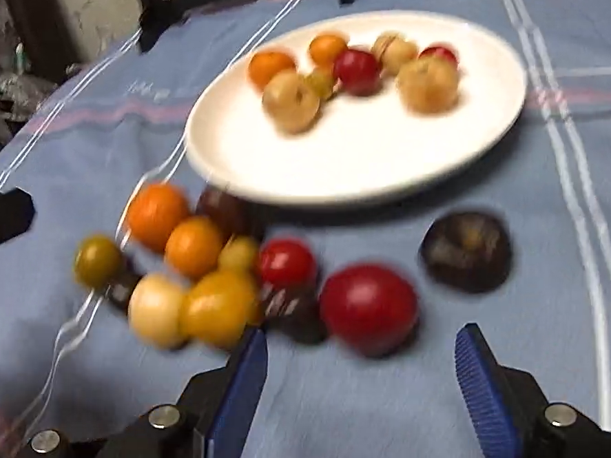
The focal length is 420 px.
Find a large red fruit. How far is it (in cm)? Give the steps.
Pixel: (370, 306)
Endpoints: (328, 278), (409, 334)
Span in pixels = √((409 − 328)² + (334 − 278)²) = 98 px
Real span ≈ 4.2 cm
Distance from the camera = focal length × real span / span in pixels = 420 × 4.2 / 98 = 18.0 cm
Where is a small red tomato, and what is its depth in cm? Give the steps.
Pixel: (286, 263)
Endpoints: (256, 263), (316, 263)
Span in pixels = 316 − 256 = 60 px
Real span ≈ 3.1 cm
Distance from the camera = focal length × real span / span in pixels = 420 × 3.1 / 60 = 21.7 cm
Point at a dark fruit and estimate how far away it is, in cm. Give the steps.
Pixel: (355, 67)
Endpoints: (333, 71), (381, 71)
Span in pixels = 381 − 333 = 48 px
Real span ≈ 3.7 cm
Distance from the camera = focal length × real span / span in pixels = 420 × 3.7 / 48 = 32.4 cm
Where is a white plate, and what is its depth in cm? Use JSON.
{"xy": [366, 151], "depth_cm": 28.5}
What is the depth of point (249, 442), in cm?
16.8
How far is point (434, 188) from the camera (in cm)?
25.0
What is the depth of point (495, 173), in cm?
25.2
